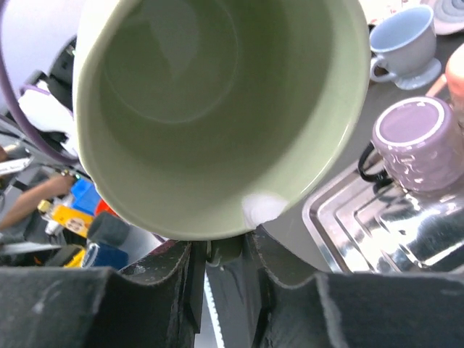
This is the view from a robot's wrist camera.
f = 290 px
[request] Is the horizontal gap from the stepped stainless-steel tray located at x=366, y=228 to the right edge bigger than half the image width?
[reply] No
[request] As the wrist camera sees it, which direction, left or right, takes the gripper away from contact with the lilac ceramic mug?
[reply] Left
[request] In a selfie-style mirrored version of this photo, is the stepped stainless-steel tray located at x=366, y=228 on the left side?
[reply] Yes
